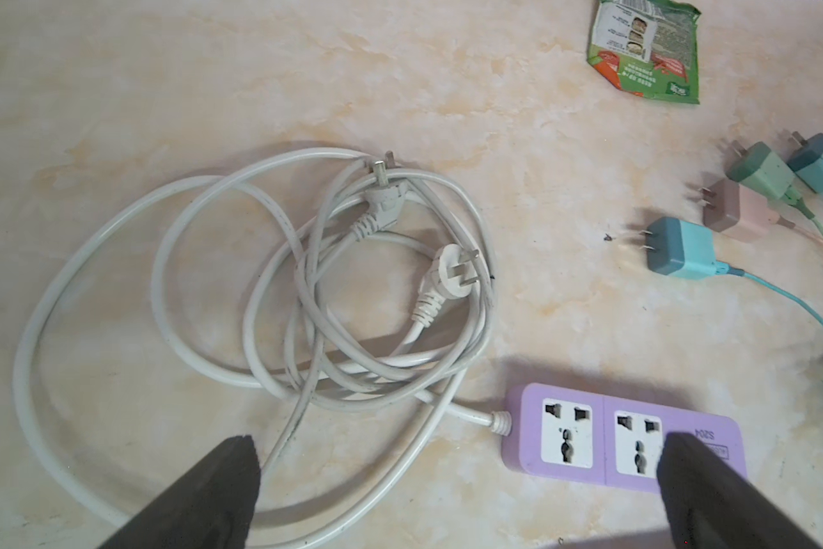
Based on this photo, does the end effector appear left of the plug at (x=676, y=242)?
yes

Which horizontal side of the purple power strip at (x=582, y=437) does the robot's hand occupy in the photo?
left

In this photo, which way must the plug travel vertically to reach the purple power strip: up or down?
down

